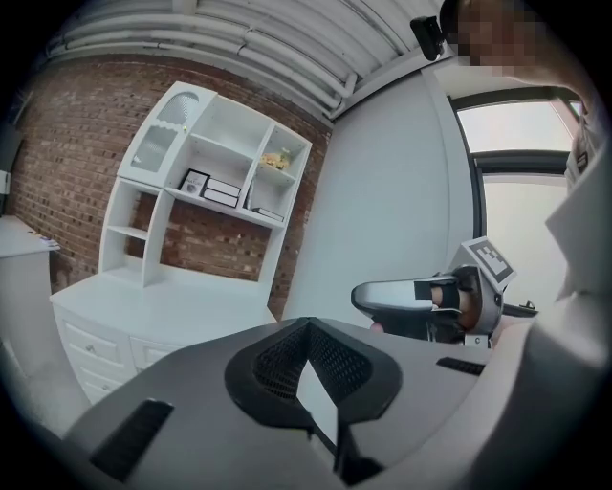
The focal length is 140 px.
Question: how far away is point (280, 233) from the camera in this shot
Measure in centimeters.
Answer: 89.8 cm

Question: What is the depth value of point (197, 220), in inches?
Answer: 33.0 in

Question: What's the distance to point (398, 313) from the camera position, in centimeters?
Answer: 11.5 cm

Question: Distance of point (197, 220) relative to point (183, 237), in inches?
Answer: 6.0 in

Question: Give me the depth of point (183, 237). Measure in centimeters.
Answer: 79.5 cm

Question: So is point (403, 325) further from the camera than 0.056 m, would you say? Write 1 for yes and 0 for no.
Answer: 1

